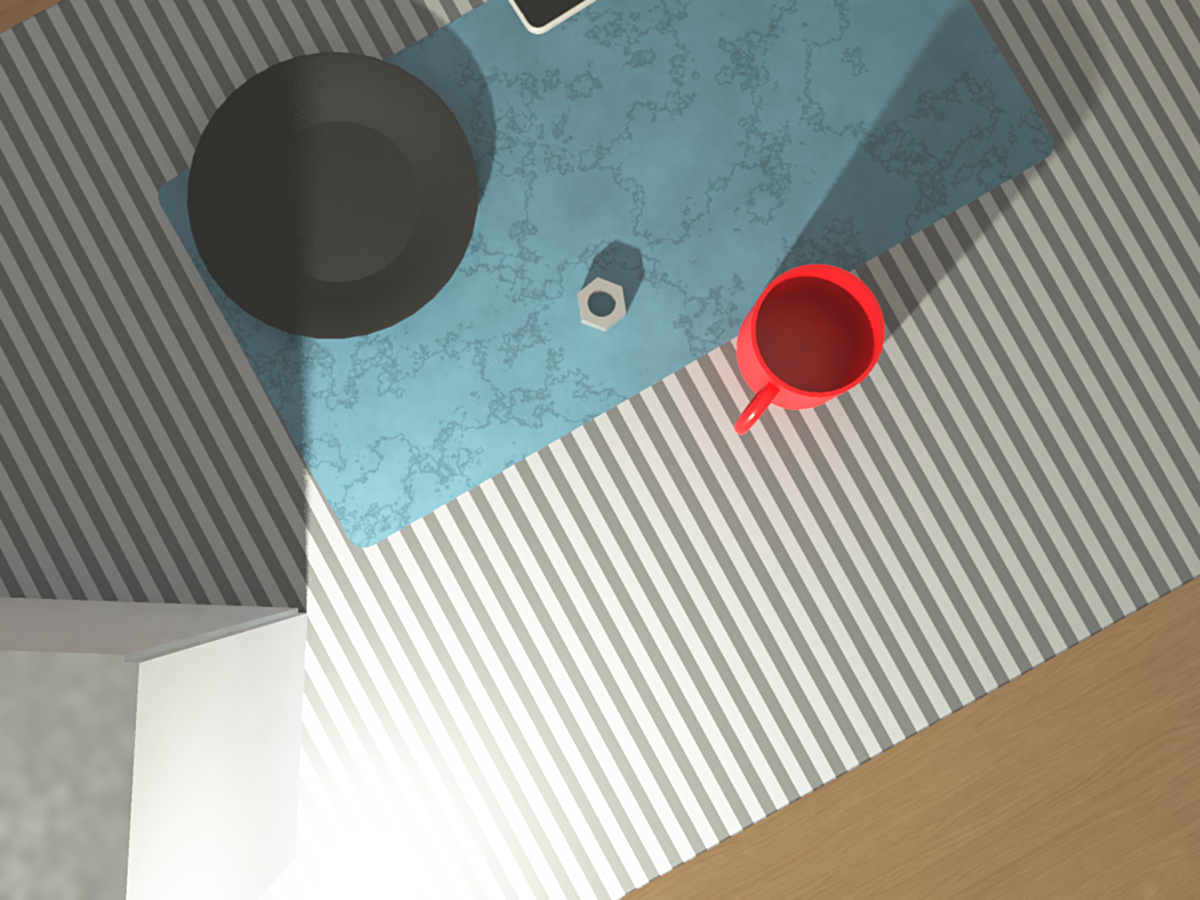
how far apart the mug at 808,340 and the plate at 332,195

35.9 centimeters

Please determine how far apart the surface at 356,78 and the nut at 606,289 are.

23.5 centimeters

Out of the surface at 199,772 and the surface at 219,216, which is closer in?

The surface at 199,772

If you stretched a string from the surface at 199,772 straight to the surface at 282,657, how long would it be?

18.3 centimeters

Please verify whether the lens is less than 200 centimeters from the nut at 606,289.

Yep

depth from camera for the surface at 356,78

96.4 centimeters

